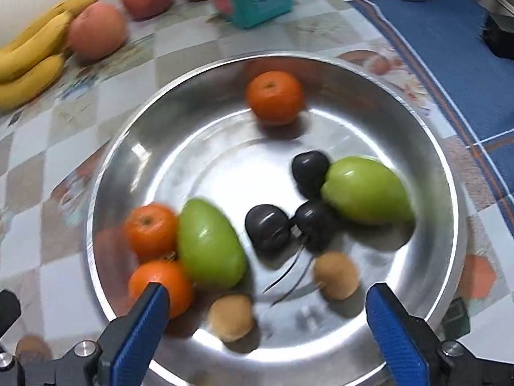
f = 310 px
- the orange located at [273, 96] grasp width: 1.6 inches
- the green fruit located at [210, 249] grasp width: 1.3 inches
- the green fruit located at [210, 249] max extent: 2.1 inches
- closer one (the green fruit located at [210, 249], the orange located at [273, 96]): the green fruit
